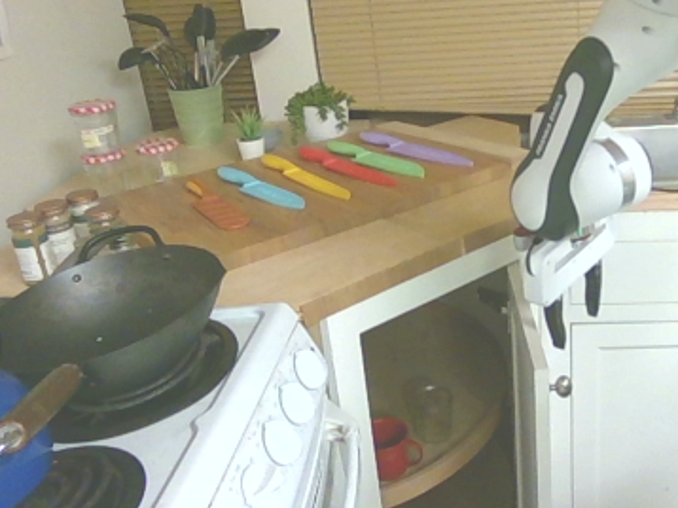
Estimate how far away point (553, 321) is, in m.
1.061
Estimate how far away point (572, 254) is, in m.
1.034
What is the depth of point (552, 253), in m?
0.990
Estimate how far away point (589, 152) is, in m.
0.884
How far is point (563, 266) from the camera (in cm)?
101.9
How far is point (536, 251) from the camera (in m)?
0.987
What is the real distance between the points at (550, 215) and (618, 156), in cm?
11.6
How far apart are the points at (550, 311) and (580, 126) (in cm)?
35.7
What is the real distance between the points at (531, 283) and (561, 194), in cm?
19.5
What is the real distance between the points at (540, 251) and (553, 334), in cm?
15.8
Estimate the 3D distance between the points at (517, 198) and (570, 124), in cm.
12.8
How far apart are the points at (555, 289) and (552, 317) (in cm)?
6.2
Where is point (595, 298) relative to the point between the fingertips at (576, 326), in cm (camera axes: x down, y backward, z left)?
-4.2, -0.5, -2.9
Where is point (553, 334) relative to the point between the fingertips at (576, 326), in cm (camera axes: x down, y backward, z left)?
0.6, 3.6, 3.9
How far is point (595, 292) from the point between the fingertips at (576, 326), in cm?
5.8
